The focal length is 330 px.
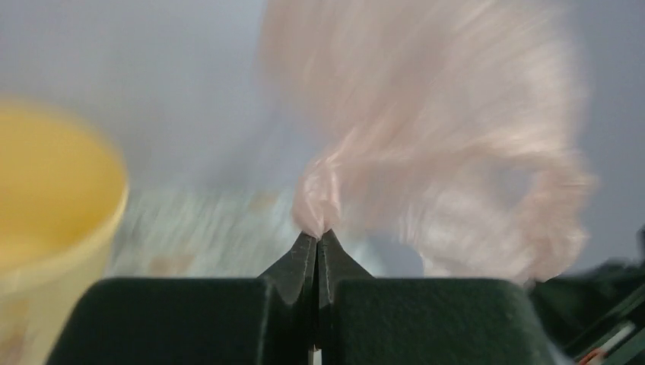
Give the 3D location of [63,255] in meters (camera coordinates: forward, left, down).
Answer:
(0.279, 0.225, 0.060)

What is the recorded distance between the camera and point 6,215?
1.458ft

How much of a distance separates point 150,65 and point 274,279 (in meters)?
0.56

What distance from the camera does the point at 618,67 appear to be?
0.53 m

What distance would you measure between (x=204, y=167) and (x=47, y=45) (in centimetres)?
35.0

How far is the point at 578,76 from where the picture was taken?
572mm

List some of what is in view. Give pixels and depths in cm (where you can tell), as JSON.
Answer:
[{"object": "bag", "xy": [426, 144]}, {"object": "bin", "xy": [52, 205], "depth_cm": 44.5}]

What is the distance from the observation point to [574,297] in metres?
0.27

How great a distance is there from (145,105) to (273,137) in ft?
0.91

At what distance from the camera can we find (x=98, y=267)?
1.205 feet

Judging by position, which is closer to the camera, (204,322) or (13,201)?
(204,322)

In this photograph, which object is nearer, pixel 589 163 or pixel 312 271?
pixel 312 271

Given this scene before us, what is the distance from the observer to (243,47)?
1.861 feet

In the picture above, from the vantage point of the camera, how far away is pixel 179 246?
0.58 meters

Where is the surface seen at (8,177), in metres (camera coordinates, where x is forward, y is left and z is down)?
(0.412, 0.401, -0.011)

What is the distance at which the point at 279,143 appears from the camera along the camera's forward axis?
78.8 centimetres

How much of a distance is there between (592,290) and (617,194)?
388mm

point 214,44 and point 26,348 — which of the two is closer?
point 26,348
